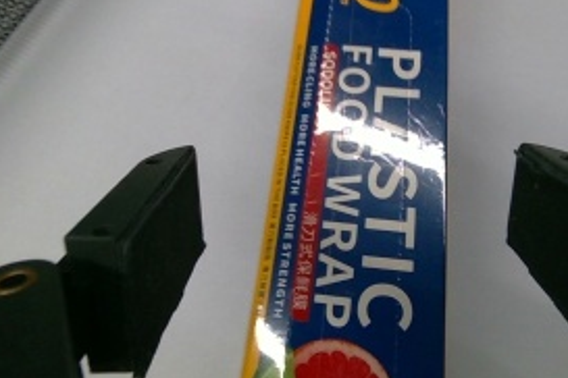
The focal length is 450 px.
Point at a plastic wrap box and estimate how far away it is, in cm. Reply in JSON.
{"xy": [367, 150], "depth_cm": 13.6}
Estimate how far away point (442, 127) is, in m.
0.137
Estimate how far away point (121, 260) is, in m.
0.064
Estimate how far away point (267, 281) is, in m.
0.124
